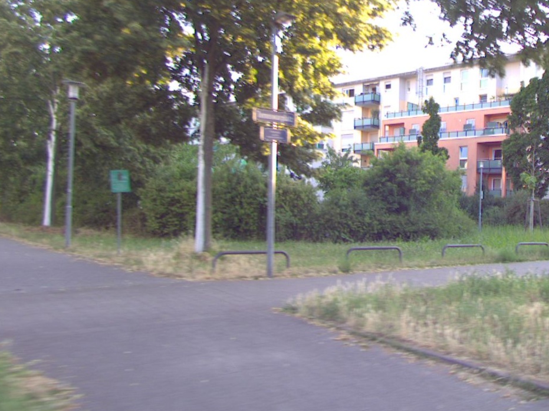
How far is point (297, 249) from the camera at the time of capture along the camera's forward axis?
647 inches

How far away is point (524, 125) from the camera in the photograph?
45824mm

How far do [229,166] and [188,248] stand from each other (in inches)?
327

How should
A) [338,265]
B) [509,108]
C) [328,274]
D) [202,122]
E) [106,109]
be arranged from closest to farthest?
[328,274]
[338,265]
[202,122]
[106,109]
[509,108]

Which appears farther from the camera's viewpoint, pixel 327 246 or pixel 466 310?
pixel 327 246

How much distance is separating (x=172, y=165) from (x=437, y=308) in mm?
19519

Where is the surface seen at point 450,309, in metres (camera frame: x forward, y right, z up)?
(6.71, 2.08, -1.19)

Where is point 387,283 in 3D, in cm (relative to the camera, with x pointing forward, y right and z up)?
(985, 194, -129)

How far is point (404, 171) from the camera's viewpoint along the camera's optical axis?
67.9 feet

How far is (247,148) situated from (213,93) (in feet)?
4.96

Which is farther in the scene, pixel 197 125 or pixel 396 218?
pixel 396 218

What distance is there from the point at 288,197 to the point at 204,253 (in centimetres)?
765

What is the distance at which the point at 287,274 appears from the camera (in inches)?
423

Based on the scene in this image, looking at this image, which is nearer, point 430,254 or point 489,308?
point 489,308

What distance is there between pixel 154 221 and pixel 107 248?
6071 millimetres

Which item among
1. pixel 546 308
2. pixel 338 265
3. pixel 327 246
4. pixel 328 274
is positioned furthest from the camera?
pixel 327 246

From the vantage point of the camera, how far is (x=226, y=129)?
14636 mm

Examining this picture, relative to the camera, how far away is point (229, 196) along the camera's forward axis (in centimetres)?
2056

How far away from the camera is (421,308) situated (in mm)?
6658

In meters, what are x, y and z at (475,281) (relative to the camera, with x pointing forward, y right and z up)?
(9.08, 3.24, -1.19)

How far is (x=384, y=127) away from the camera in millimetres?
65164

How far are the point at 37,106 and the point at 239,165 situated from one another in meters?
8.53

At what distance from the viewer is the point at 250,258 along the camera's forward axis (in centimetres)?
1368
